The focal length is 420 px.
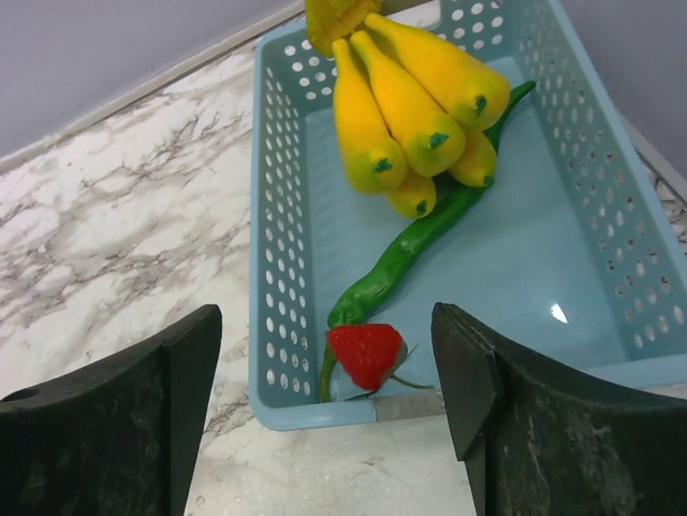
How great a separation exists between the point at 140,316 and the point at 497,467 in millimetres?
341

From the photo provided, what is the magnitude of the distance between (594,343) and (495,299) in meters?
0.06

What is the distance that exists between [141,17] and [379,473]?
504 millimetres

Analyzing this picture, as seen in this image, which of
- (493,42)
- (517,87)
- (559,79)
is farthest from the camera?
(493,42)

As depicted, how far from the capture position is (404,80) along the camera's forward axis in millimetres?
279

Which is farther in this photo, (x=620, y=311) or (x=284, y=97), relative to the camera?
(x=284, y=97)

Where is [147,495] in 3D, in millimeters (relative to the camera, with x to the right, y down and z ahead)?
(-43, 51, 90)

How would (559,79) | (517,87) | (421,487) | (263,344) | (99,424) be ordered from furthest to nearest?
(517,87) → (559,79) → (421,487) → (263,344) → (99,424)

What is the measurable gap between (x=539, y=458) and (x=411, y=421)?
0.21 meters

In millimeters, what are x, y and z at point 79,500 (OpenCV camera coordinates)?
(-44, 40, 69)

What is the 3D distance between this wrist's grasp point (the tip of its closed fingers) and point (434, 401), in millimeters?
76

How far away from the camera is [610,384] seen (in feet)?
0.26

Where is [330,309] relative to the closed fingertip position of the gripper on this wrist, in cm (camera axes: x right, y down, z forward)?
(-0.4, 1.7, 15.8)

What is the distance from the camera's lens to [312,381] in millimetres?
277

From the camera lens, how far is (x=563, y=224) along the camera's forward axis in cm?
28.3

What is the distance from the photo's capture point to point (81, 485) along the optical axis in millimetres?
68

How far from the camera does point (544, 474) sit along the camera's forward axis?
2.75 inches

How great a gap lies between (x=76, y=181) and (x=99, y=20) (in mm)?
171

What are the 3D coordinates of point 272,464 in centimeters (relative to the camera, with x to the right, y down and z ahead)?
(-4.9, 13.6, 27.9)

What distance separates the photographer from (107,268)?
15.53 inches

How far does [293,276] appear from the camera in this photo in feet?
0.95

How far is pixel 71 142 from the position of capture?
0.50 meters

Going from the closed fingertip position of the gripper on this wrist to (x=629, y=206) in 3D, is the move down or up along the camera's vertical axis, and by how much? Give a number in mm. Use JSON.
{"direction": "up", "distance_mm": 46}

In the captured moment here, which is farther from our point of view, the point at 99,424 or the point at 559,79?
the point at 559,79

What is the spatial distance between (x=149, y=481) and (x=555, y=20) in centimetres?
31.5

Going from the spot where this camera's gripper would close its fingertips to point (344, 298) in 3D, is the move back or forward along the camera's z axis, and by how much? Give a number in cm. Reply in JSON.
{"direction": "forward", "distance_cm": 13.3}

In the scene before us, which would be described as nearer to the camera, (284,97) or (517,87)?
(517,87)
